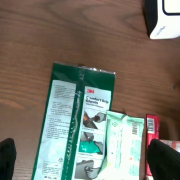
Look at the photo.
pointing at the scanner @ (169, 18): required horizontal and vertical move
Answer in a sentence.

I'd say 19.6 cm right and 5.9 cm up.

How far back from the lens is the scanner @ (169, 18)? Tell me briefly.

Roughly 35.5 cm.

